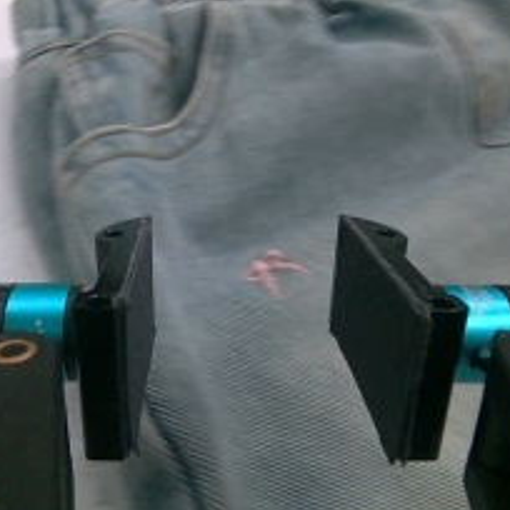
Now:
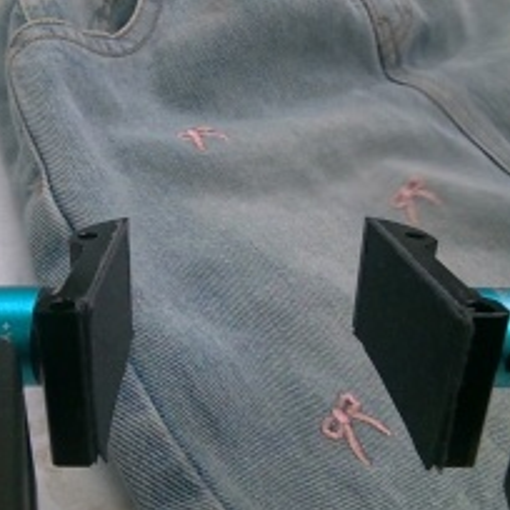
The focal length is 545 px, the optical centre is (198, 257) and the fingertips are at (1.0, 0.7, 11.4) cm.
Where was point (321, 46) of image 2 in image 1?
[414, 114]
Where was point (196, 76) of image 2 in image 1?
[276, 160]
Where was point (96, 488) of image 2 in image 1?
out of view
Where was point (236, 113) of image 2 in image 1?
[313, 209]
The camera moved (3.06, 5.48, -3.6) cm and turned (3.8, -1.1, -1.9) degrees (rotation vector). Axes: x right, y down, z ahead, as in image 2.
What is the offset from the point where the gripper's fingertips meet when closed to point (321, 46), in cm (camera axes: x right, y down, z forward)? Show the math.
Same point in image 1: (414, 114)
Lens distortion: small
With the camera's turn undone = (414, 114) rotated by (-3.8, 1.1, 1.9) degrees = (427, 158)
Shift in y = 158 − 46 = 112 px
Pixels from centre = 158 − 257 = -99 px
Depth = (focal length × move down − pixels from centre × move ahead) / shift = (545 × 5.48 − (-99) × (-3.6)) / 112 = (2986.6 − 356.4) / 112 = 2630.2 / 112 = 23.5 cm
Right of the camera = (x − centre x) × depth / focal length = (321 − 198) × 23.5 / 545 = 5.3 cm
Down from the camera = (y − centre y) × depth / focal length = (46 − 257) × 23.5 / 545 = -9.1 cm
Offset = (right, down, depth) − fingertips = (5.3, -9.1, 23.5) − (1.0, 0.7, 11.4) = (4.3, -9.8, 12.1) cm
Between the fingers? no
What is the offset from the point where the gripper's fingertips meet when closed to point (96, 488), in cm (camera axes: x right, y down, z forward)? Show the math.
Same point in image 1: out of view, so can't triangulate
Estimated depth ≈ 12.2 cm
Right of the camera = (x − centre x) × depth / focal length = (96 − 198) × 12.2 / 545 = -2.3 cm
Down from the camera = (y − centre y) × depth / focal length = (488 − 257) × 12.2 / 545 = 5.2 cm
Offset = (right, down, depth) − fingertips = (-2.3, 5.2, 12.2) − (1.0, 0.7, 11.4) = (-3.3, 4.5, 0.8) cm
Between the fingers? no
